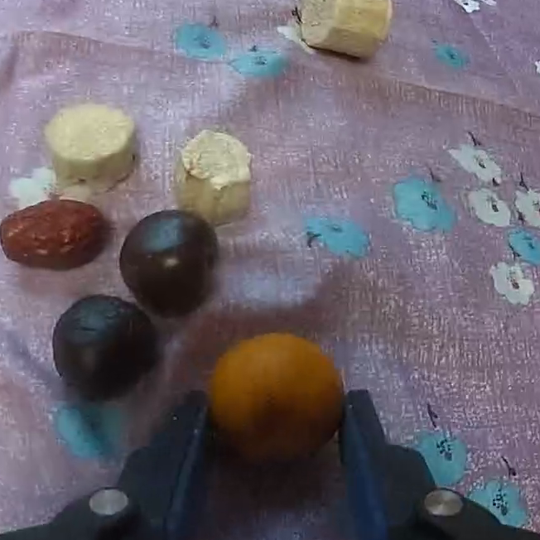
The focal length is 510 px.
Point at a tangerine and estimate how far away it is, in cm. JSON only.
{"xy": [278, 392], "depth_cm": 10.8}
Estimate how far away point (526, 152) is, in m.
0.223
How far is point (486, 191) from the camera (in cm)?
19.9
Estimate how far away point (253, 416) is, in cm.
10.8
